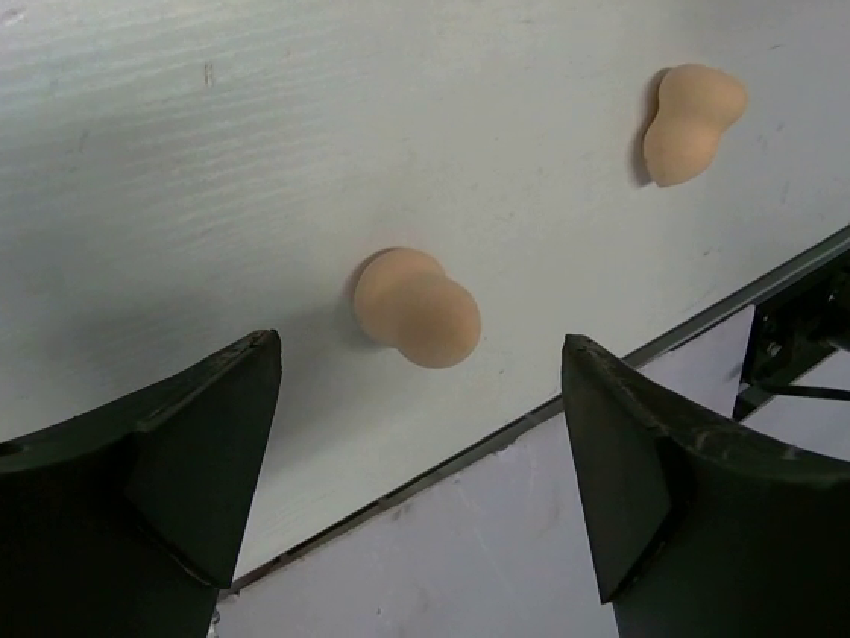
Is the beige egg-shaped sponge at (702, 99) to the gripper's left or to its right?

Right

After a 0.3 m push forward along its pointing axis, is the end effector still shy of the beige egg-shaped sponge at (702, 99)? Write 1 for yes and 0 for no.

0

